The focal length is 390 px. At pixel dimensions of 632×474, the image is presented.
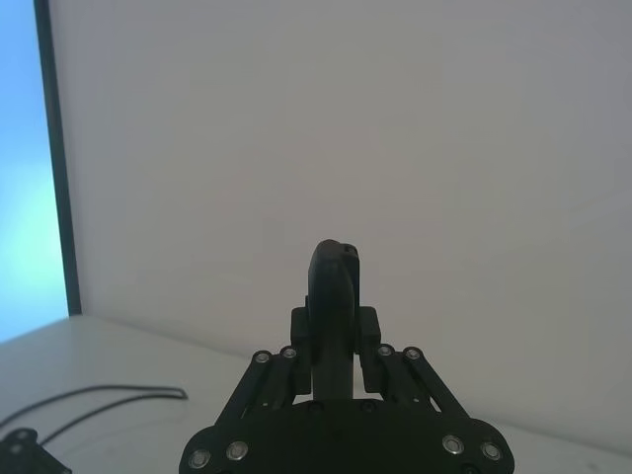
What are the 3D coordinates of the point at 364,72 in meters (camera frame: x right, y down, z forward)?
(0.059, -0.208, 0.487)

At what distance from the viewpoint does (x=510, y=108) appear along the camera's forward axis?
1.450ft

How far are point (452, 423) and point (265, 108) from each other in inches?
20.05

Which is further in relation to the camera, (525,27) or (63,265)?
(63,265)

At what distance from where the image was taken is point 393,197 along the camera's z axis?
511mm

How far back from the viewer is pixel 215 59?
21.82 inches

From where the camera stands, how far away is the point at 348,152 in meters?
0.52

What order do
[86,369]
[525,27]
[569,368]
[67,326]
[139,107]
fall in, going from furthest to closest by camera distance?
1. [67,326]
2. [139,107]
3. [86,369]
4. [569,368]
5. [525,27]

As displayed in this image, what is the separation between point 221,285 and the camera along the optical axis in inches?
25.18

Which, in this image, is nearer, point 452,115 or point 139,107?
point 452,115

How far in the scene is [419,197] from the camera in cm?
49.9

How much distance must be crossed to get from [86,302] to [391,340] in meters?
0.60

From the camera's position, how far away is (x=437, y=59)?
0.46 metres

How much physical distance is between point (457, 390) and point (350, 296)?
0.46 meters

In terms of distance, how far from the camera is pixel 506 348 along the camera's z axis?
50.2 cm

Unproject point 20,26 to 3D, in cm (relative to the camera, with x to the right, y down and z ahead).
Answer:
(-50.6, -35.9, 65.5)

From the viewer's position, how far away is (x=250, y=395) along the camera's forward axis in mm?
129

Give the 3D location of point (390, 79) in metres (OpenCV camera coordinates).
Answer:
(0.090, -0.195, 0.479)

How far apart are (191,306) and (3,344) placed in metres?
0.30

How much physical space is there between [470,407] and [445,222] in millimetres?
263

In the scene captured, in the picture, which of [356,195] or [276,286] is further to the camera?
[276,286]

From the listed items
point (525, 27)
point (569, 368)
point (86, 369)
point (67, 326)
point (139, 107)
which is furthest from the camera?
point (67, 326)

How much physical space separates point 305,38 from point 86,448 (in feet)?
1.81
